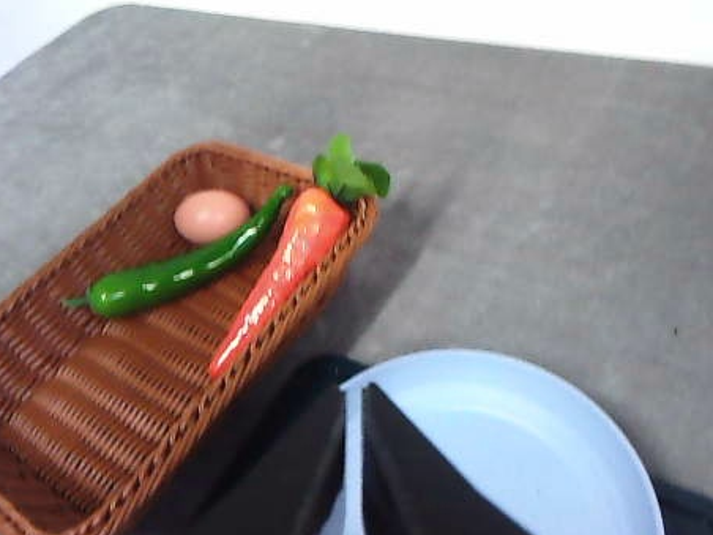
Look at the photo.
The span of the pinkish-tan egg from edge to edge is 5.3 cm.
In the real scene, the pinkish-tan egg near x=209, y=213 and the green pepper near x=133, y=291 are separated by 7.8 cm, point to point.
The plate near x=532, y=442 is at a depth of 39.6 cm.
